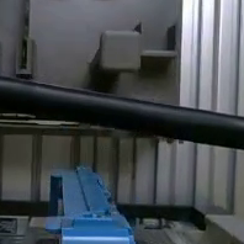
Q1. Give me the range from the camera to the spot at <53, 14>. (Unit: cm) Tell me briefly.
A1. Approximately 48.2cm.

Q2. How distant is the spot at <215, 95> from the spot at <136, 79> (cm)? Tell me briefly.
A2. Just about 8.4cm.

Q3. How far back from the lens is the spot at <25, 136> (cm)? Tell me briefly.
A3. About 48.9cm.

